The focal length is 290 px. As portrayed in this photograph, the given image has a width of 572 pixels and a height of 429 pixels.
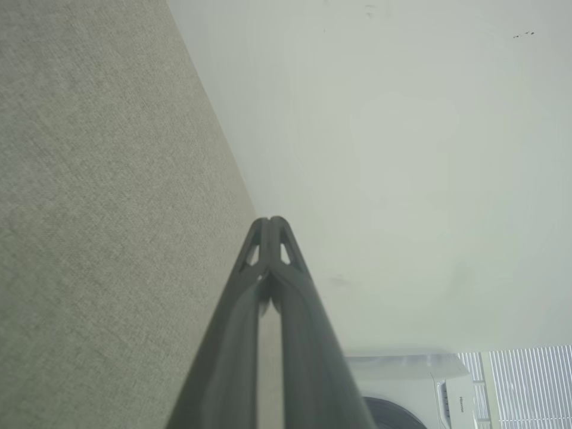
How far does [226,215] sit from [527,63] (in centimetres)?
63.2

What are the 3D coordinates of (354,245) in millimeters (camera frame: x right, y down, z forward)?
(192, 85, 830)

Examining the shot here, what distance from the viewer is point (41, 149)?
5.71 inches

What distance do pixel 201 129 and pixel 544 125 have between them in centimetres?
71.5

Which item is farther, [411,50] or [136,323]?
[411,50]

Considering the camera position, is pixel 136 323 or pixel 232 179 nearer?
pixel 136 323

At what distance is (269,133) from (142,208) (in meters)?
0.45

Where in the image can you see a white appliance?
(421, 390)

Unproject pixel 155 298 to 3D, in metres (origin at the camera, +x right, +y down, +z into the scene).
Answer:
(-0.095, 0.060, 0.211)

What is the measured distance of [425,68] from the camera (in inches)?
21.07

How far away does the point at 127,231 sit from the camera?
0.20 metres

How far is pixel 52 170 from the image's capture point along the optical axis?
0.15 metres

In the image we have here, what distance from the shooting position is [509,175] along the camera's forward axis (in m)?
0.68

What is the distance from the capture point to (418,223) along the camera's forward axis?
77.6 cm

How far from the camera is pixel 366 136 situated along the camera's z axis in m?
0.62

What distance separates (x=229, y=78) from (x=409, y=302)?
0.87m

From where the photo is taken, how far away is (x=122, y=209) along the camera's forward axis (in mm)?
193

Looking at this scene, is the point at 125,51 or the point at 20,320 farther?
the point at 125,51
